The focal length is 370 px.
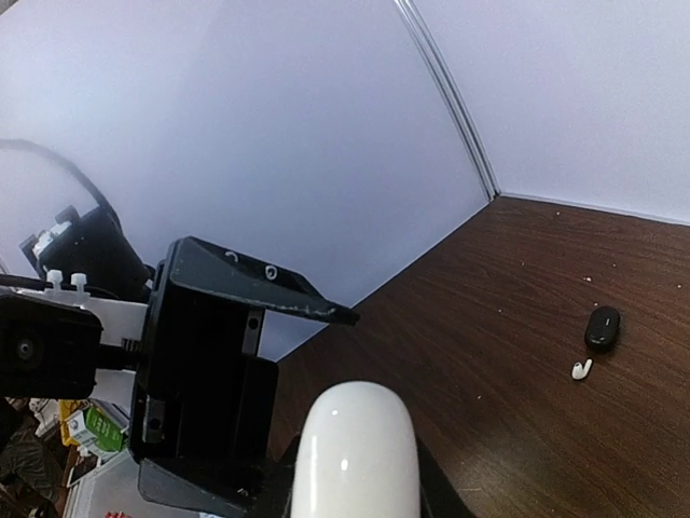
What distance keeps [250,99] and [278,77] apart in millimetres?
70

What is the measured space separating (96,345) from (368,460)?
11.2 cm

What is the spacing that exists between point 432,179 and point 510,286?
34.9 cm

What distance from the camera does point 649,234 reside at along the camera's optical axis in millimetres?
437

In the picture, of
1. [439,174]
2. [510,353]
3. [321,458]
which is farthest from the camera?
[439,174]

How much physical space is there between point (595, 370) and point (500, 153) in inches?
22.09

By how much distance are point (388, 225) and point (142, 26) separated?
0.65m

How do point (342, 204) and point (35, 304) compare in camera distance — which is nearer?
point (35, 304)

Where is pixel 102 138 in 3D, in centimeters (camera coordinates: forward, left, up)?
(52.9, 44.4, 21.1)

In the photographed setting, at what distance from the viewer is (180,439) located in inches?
5.67

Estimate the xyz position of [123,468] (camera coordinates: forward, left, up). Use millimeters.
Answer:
(585, 485, -453)

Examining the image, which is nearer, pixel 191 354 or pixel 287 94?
pixel 191 354

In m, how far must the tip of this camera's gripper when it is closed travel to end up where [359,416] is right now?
0.03

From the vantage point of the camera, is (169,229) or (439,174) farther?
(439,174)

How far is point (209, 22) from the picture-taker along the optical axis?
1.818 feet

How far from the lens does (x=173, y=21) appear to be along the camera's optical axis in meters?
0.53

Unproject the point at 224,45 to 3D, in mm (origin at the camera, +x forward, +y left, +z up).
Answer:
(577, 234, 392)

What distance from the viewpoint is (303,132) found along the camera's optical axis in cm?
67.0

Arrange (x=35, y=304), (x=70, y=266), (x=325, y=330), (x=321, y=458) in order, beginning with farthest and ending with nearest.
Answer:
(x=325, y=330)
(x=70, y=266)
(x=35, y=304)
(x=321, y=458)

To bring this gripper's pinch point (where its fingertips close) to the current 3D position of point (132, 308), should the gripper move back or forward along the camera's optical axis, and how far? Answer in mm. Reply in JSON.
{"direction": "forward", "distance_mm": 55}

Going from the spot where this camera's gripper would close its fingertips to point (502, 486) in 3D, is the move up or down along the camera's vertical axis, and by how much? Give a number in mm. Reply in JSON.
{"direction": "down", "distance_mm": 169}

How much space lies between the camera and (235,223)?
25.88 inches

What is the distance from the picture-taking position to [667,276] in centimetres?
36.0

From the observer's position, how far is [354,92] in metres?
0.69

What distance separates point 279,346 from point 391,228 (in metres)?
0.34

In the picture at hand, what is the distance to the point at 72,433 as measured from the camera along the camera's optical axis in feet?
1.95

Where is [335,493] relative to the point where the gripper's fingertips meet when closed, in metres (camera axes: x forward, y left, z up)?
(-0.032, 0.004, 0.009)
